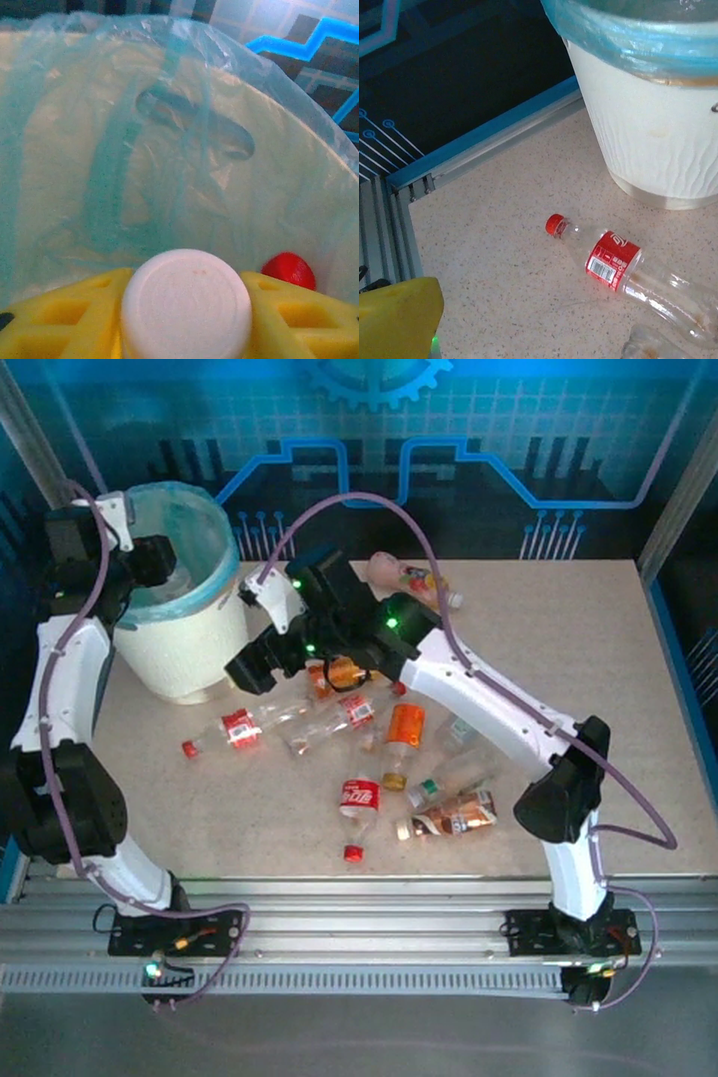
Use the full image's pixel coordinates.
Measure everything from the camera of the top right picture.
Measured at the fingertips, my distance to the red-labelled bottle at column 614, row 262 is 10.1 in.
